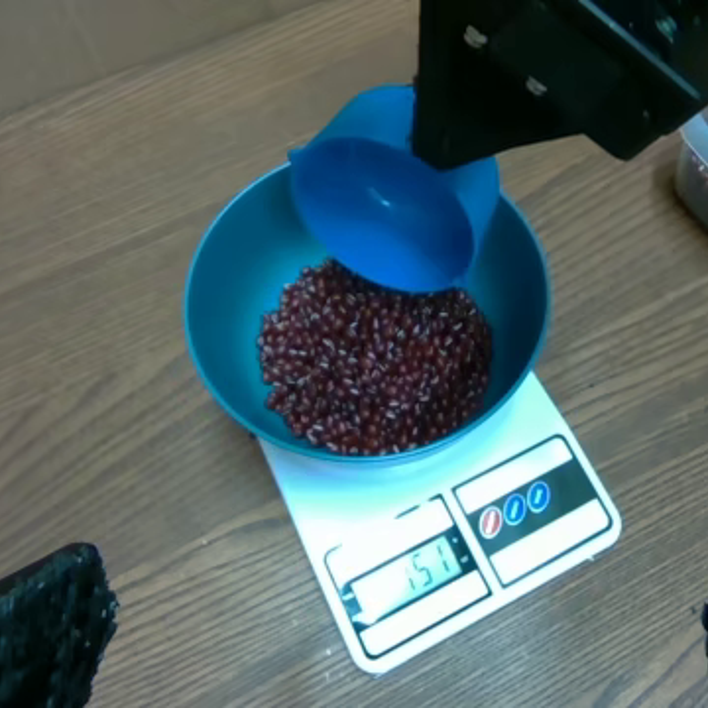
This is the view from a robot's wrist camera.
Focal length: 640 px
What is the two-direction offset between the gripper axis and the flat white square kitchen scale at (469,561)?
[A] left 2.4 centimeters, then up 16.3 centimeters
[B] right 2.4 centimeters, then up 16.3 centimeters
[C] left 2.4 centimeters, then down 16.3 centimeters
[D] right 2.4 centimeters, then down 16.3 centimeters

D

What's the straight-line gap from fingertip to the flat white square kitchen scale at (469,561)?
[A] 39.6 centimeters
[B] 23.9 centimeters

B

